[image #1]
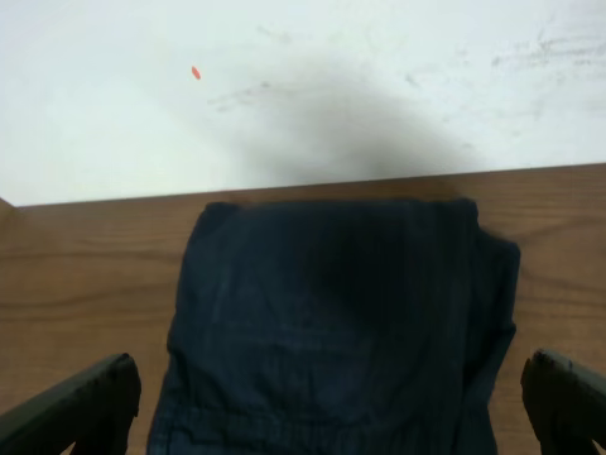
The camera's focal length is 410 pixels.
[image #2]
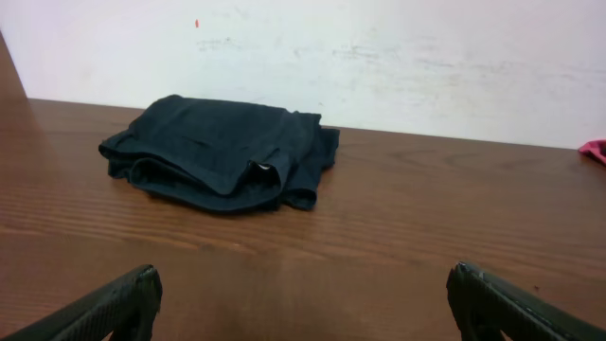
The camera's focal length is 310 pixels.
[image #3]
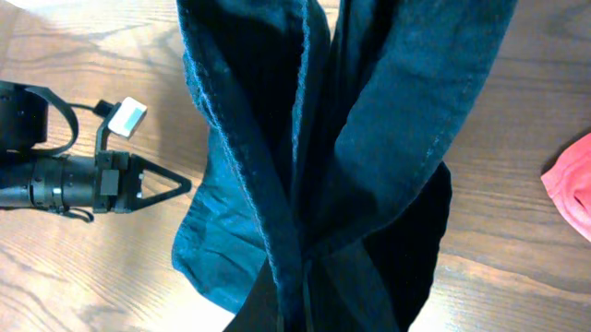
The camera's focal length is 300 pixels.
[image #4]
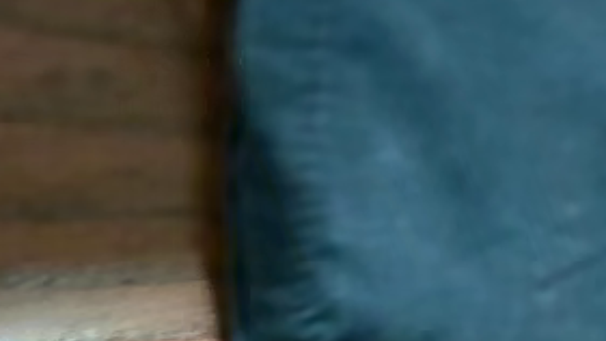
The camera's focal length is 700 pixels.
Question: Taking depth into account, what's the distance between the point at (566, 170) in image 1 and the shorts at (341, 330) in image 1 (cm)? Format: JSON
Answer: {"answer_cm": 29.1}

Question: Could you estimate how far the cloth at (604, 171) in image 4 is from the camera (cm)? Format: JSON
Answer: {"answer_cm": 17.1}

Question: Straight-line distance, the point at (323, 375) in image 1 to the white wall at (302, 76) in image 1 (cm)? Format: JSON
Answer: {"answer_cm": 24.5}

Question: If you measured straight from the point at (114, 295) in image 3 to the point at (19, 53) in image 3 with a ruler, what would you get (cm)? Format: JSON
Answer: {"answer_cm": 62.0}

